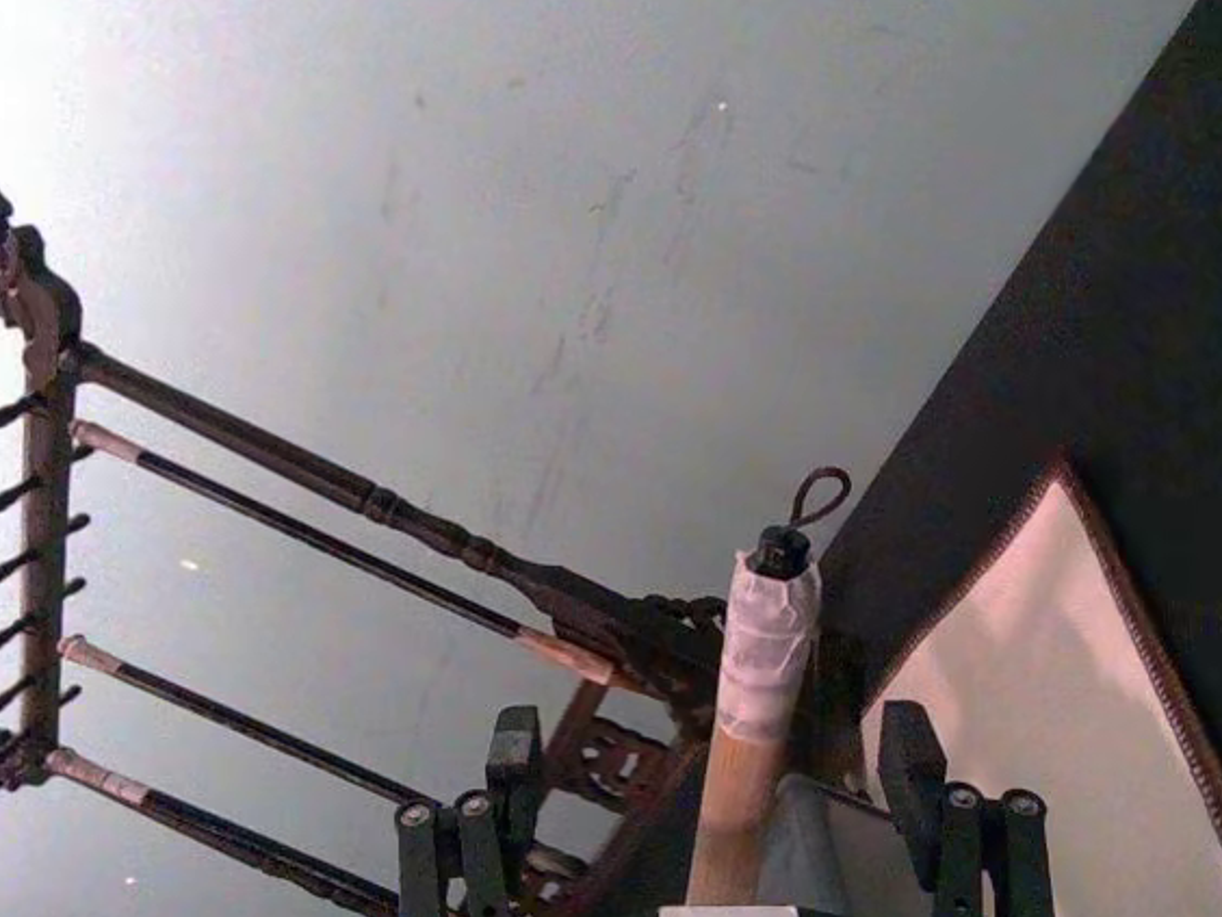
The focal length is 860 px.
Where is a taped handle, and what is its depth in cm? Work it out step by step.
Location: (761, 644)
Edges: (720, 676), (796, 693)
Size in the image = √((796 − 720)² + (693 − 676)²) = 78 px
Real size ≈ 1.3 cm
Distance = focal length × real size / size in the image = 860 × 1.3 / 78 = 14.3 cm
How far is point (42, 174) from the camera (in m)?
0.45
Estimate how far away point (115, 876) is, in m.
0.80
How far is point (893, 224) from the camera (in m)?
0.40
